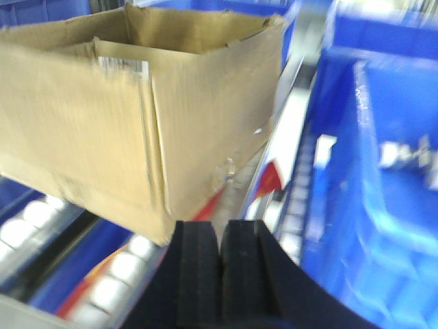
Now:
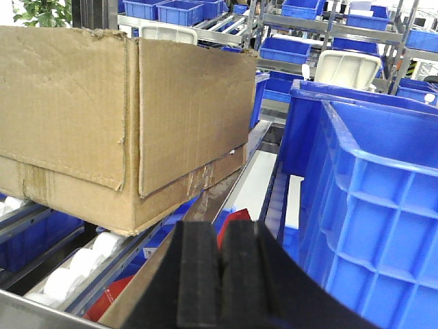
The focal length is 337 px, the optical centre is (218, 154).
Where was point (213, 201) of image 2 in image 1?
[239, 190]
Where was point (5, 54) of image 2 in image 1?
[21, 78]
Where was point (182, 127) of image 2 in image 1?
[204, 137]
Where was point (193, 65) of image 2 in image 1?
[211, 73]
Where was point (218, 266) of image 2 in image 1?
on the gripper
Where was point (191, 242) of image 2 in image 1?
on the gripper
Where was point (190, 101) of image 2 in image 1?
[211, 109]
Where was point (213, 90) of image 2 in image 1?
[235, 85]
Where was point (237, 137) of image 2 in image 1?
[262, 116]
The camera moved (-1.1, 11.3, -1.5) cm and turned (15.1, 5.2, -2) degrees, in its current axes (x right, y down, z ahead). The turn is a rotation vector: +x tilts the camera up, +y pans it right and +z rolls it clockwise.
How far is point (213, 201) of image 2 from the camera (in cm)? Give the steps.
Match in image 1: (239, 190)
Lens distortion: small
With the camera's turn undone = (239, 190) rotated by (-15.1, -5.2, 2) degrees = (206, 285)
Shift in y = 285 - 201 = 84 px
Pixels from centre = 285 - 154 = 131 px
Depth = (focal length · move down - pixels from centre · move ahead) / shift = (337 · 11.3 - 131 · (-1.5)) / 84 = (3808.1 - (-196.5)) / 84 = 4004.6 / 84 = 47.7 cm
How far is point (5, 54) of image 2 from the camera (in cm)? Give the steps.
Match in image 1: (21, 78)
Lens distortion: small
With the camera's turn undone = (21, 78) rotated by (-15.1, -5.2, 2) degrees = (-15, 159)
Shift in y = 159 - 54 = 105 px
Pixels from centre = 159 - 154 = 5 px
Depth = (focal length · move down - pixels from centre · move ahead) / shift = (337 · 11.3 - 5 · (-1.5)) / 105 = (3808.1 - (-7.5)) / 105 = 3815.6 / 105 = 36.3 cm
